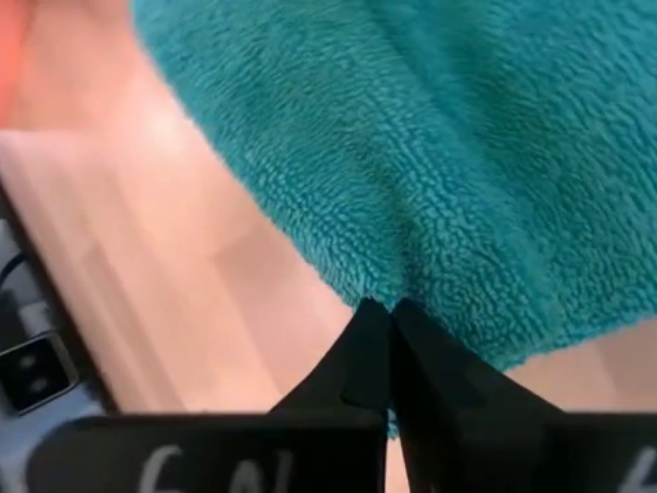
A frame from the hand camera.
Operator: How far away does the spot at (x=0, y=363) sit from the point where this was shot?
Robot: 29.9 centimetres
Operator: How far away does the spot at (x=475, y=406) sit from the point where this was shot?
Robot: 5.8 centimetres
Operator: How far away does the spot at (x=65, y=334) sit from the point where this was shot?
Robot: 32.4 centimetres
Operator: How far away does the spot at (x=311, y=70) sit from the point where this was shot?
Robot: 13.1 centimetres
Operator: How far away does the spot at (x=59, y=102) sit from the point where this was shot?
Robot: 24.5 centimetres
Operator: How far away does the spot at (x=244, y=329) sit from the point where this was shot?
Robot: 21.3 centimetres
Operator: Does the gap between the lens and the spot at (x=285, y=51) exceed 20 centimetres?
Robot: Nope
